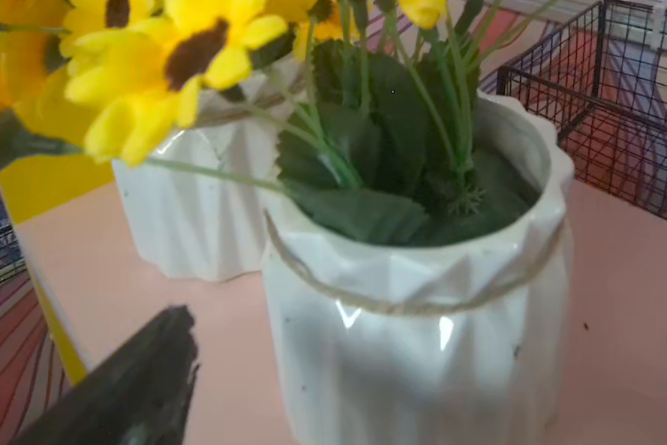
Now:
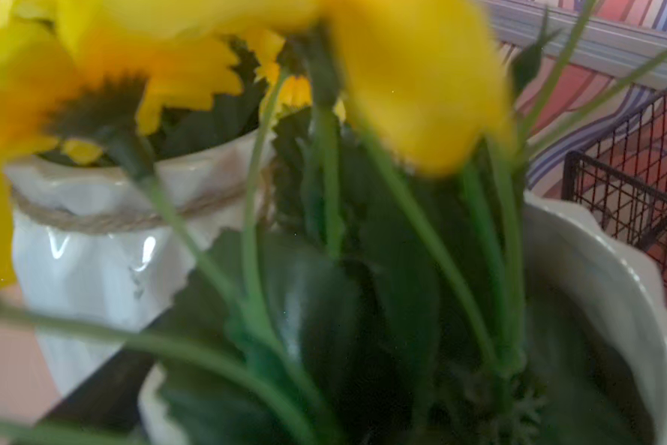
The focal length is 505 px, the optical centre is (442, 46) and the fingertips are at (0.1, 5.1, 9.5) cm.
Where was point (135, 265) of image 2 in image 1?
[218, 147]
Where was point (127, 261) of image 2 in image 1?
[212, 146]
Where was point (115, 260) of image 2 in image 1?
[203, 146]
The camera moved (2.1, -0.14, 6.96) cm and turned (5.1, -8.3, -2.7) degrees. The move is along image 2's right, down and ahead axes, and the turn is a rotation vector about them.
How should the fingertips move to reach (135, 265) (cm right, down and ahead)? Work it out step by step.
Match in image 1: (218, 147)
Lens distortion: small
With the camera's turn undone = (218, 147) rotated by (-5.1, 8.3, 2.7) degrees = (292, 179)
Disparity in x = 292 − 135 = 157 px
Pixels from centre = 292 − 442 = -150 px
Depth = (focal length × move right − pixels from centre × move ahead) / disparity = (505 × 2.1 − (-150) × 6.96) / 157 = (1060.5 − (-1044)) / 157 = 2104.5 / 157 = 13.4 cm
Right of the camera ≈ -8.1 cm
Down from the camera ≈ 5.4 cm
From the fingertips = (right, down, depth) − fingertips = (-8.1, 5.4, 13.4) − (0.1, 5.1, 9.5) = (-8.2, 0.3, 3.9) cm
Would the fingertips close on that exact spot? no
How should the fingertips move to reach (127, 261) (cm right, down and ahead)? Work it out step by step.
Match in image 1: (212, 146)
Lens distortion: small
With the camera's turn undone = (212, 146) rotated by (-5.1, 8.3, 2.7) degrees = (287, 178)
Disparity in x = 287 − 127 = 160 px
Pixels from centre = 287 − 442 = -155 px
Depth = (focal length × move right − pixels from centre × move ahead) / disparity = (505 × 2.1 − (-155) × 6.96) / 160 = (1060.5 − (-1078.8)) / 160 = 2139.3 / 160 = 13.4 cm
Right of the camera ≈ -8.3 cm
Down from the camera ≈ 5.3 cm
From the fingertips = (right, down, depth) − fingertips = (-8.3, 5.3, 13.4) − (0.1, 5.1, 9.5) = (-8.4, 0.2, 3.9) cm
Would the fingertips close on that exact spot? no
